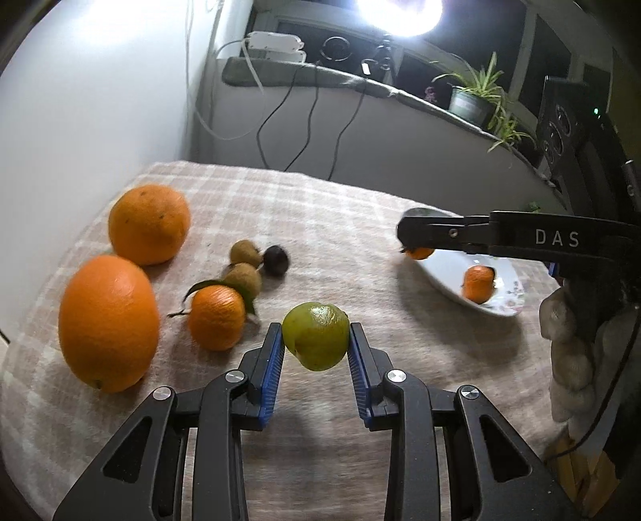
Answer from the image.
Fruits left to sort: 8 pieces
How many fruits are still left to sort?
There are 8 pieces of fruit left to sort.
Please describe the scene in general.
A table with a checked cloth holds several oranges, some smaller round fruits and a white plate with orange fruit on it. A black gripper with blue pads is at a round green fruit in the middle. Behind the table are a pale wall with hanging cables, a bright lamp and a plant by dark windows.
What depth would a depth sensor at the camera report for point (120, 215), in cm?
13.7 centimetres.
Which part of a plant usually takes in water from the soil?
The roots
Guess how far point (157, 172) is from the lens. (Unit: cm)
28.4 centimetres.
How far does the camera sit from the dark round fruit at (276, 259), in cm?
19.2 centimetres.
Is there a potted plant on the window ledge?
Yes, a potted plant sits on the window ledge.
